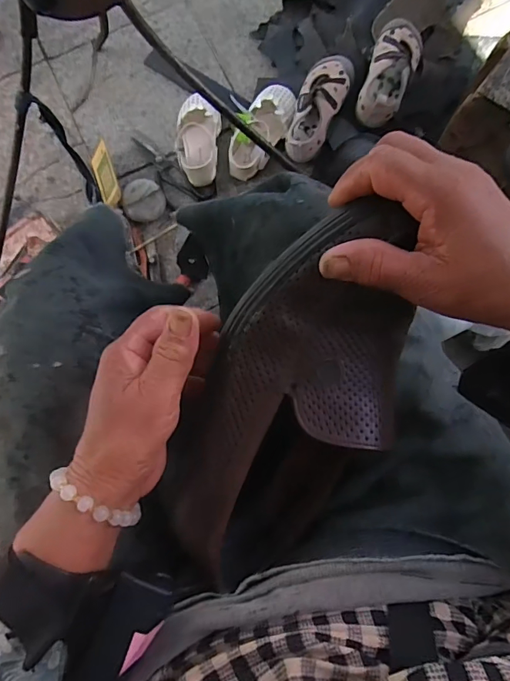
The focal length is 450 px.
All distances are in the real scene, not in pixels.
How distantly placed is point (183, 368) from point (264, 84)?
0.749m

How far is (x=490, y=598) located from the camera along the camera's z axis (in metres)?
0.295

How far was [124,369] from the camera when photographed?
10.17 inches

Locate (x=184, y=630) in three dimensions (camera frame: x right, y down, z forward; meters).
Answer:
(-0.040, 0.164, 0.253)

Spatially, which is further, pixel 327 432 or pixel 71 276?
pixel 71 276

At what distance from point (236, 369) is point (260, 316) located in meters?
0.036

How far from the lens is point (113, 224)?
0.467 meters

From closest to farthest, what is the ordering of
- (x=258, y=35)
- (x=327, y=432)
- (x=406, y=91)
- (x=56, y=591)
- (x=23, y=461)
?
1. (x=56, y=591)
2. (x=327, y=432)
3. (x=23, y=461)
4. (x=406, y=91)
5. (x=258, y=35)

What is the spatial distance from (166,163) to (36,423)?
62.1 cm

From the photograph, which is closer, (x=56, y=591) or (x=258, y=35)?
(x=56, y=591)

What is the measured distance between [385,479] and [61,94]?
91.9 cm

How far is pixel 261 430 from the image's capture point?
27.0 centimetres

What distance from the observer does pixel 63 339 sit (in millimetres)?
332

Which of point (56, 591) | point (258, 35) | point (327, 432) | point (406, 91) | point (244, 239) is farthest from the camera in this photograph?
point (258, 35)

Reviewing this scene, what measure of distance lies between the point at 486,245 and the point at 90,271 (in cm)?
31.3

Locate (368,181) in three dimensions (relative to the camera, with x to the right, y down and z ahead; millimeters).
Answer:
(59, -82, 231)

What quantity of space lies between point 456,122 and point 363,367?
1.772 feet

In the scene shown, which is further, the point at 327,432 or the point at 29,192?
the point at 29,192

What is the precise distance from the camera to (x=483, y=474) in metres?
0.329

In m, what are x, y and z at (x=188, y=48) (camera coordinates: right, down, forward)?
(-0.127, -0.559, 0.855)

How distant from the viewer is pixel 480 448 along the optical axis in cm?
33.4

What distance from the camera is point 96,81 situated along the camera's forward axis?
32.81 inches

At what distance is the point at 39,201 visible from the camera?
2.694 ft
